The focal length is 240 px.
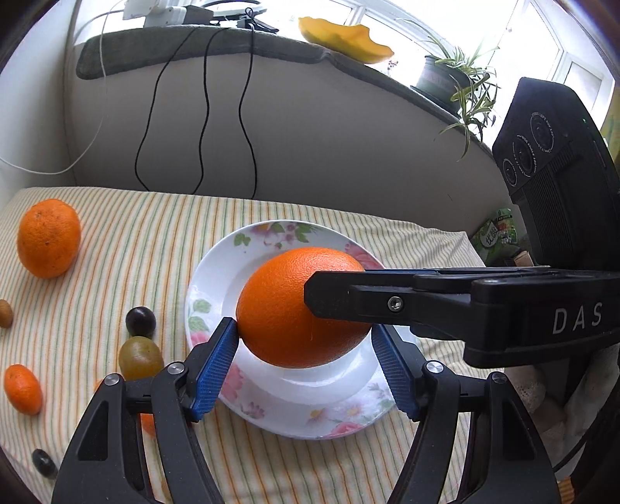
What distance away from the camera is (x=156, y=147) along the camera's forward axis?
31.0 cm

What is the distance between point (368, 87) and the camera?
1.031 feet

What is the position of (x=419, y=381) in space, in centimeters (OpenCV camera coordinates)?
(4.0, 4.3, 6.8)

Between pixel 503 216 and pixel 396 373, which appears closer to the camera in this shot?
pixel 396 373

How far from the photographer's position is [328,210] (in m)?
0.304

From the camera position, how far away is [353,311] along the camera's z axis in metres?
0.080

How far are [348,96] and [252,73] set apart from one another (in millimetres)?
160

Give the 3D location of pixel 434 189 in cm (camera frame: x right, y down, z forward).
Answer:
(32.3, -17.2, 52.2)

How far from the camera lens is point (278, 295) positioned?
104mm

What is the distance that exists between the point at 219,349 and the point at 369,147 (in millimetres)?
435

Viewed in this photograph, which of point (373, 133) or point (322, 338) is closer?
point (322, 338)

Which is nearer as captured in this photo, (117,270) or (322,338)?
(322,338)

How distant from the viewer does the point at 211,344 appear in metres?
0.089

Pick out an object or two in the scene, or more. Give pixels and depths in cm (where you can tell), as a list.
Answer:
- potted plant (457, 78)
- striped cloth (270, 214)
- mandarin (23, 389)
- largest orange (287, 310): 10.2 cm
- dark grape (140, 321): 13.0 cm
- small brown fruit (5, 314)

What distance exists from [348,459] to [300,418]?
0.060m

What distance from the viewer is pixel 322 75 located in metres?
0.290

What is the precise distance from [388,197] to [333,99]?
0.273m

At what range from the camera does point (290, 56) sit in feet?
0.847
